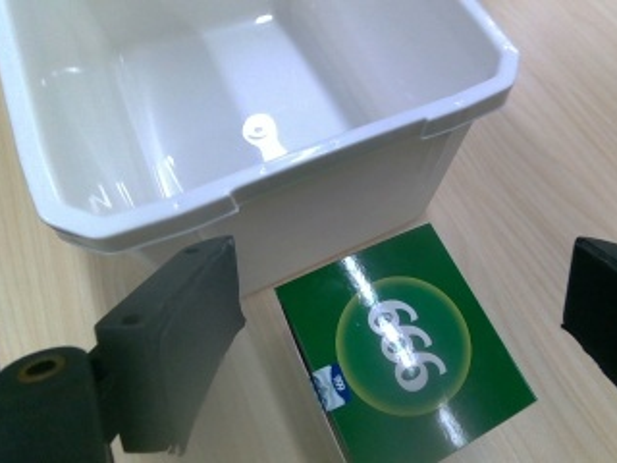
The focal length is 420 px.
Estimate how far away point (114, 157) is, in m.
0.21
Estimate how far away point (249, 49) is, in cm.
32.6
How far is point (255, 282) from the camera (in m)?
0.23
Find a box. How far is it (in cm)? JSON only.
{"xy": [419, 381], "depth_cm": 16.1}
